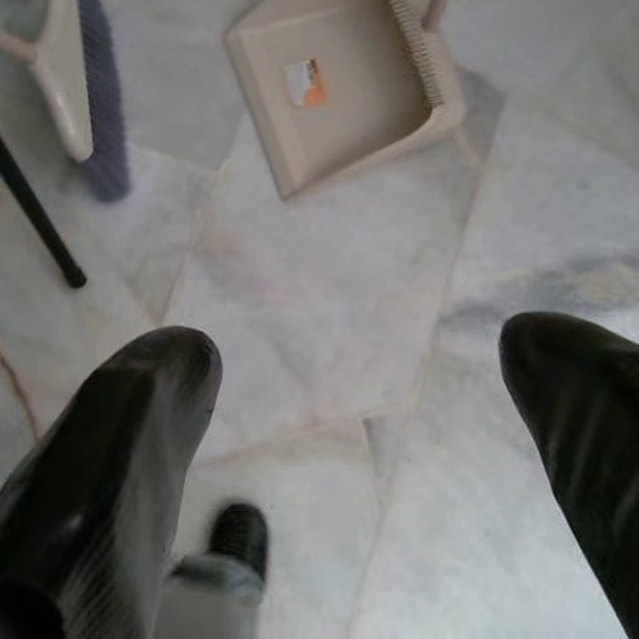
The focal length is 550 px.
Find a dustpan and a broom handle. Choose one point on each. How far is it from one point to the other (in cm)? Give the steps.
Dustpan: at (349, 88), depth ≈ 71.1 cm
Broom handle: at (434, 10), depth ≈ 60.6 cm
Offset in the image plane ≈ 9.3 cm
Depth offset = 71.1 − 60.6 = 10.5 cm
Distance = √(offset in the image plane² + depth offset²) = √(9.3² + 10.5²) = 14.0 cm
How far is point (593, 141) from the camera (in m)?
0.721
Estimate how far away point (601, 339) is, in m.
0.079
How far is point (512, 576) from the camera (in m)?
0.652
